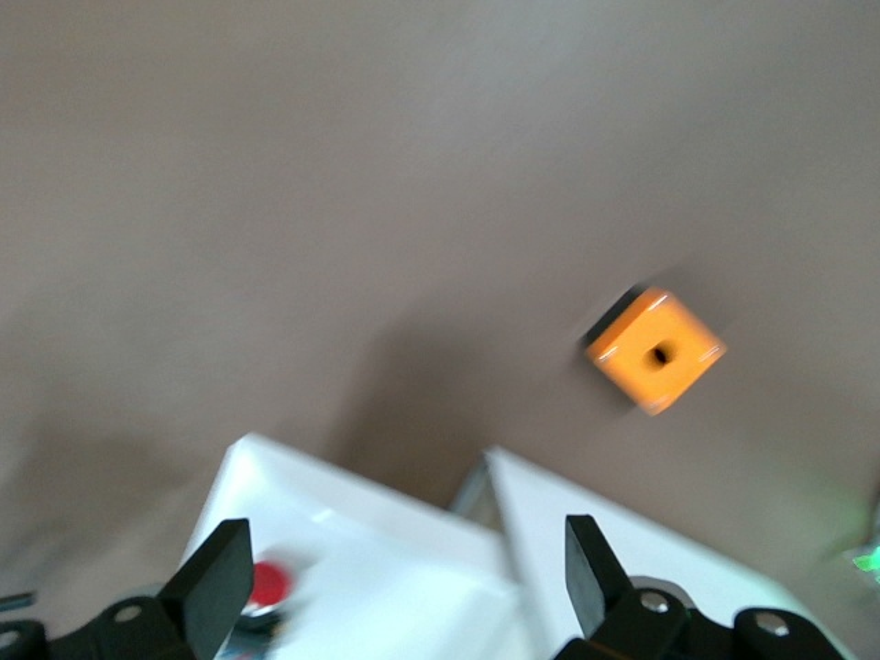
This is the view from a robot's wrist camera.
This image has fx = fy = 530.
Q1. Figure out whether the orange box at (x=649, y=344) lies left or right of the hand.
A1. right

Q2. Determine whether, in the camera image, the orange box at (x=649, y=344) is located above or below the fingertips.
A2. above

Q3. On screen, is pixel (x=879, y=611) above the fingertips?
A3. no

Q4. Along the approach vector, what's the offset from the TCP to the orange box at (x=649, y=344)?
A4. 285 millimetres

